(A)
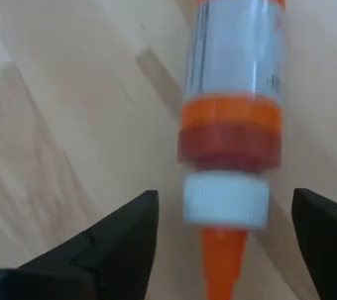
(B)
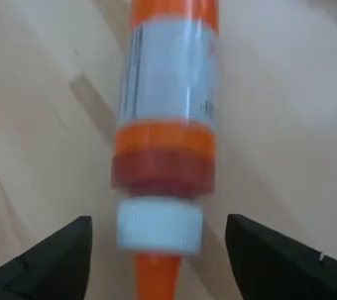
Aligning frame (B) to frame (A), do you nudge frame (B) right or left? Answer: right
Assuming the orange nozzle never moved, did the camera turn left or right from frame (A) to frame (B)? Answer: right
